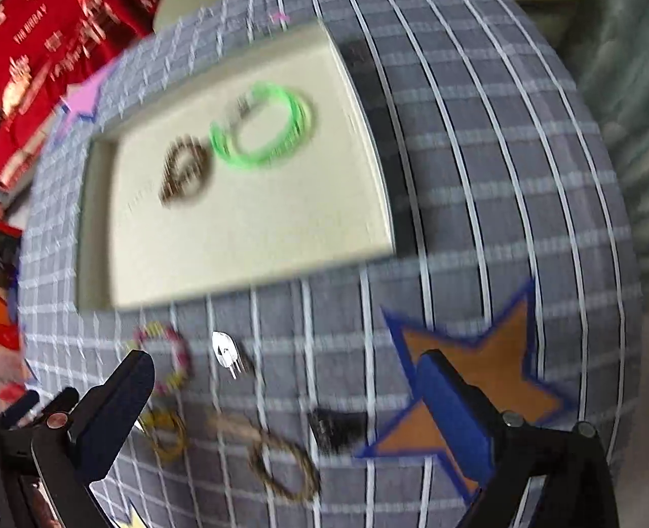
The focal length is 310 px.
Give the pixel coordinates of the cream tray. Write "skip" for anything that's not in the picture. (242, 233)
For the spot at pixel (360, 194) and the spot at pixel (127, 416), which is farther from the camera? The spot at pixel (360, 194)
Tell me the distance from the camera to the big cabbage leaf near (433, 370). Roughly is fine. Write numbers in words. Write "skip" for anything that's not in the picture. skip
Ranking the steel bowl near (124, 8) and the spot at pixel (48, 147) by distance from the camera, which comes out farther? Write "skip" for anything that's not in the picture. skip
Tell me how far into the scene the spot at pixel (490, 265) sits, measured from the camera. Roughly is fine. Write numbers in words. Nineteen centimetres
